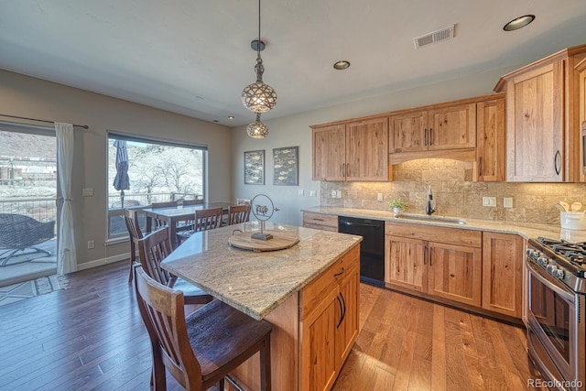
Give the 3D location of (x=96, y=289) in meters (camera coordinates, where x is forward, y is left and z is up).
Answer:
(2.88, 2.49, -1.19)

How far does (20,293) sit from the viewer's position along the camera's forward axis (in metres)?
2.76

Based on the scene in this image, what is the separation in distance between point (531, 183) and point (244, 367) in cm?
332

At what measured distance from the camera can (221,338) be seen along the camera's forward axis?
1.16 meters

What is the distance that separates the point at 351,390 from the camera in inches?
61.1

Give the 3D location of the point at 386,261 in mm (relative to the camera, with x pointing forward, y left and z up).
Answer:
(2896, -1194, -839)

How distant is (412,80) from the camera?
9.82 ft

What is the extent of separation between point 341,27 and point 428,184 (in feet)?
7.35

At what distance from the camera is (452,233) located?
2.45 m

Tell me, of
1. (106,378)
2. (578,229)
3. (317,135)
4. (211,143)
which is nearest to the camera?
(106,378)

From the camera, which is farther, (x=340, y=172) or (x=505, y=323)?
(x=340, y=172)

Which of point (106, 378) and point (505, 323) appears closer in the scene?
point (106, 378)

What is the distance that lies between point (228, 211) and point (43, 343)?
2256 millimetres

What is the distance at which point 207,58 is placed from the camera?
250 cm

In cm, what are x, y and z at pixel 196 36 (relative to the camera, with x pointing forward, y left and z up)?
(212, 90, 148)

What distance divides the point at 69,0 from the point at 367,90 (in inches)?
127

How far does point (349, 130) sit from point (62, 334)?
12.9ft

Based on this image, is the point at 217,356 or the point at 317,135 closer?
the point at 217,356

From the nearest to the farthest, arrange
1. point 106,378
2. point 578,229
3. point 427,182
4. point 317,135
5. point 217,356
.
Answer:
1. point 217,356
2. point 106,378
3. point 578,229
4. point 427,182
5. point 317,135

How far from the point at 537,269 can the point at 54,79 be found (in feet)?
18.6

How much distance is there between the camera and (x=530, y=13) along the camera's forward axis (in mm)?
1803

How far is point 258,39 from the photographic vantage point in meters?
2.02

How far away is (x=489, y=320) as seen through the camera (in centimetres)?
232
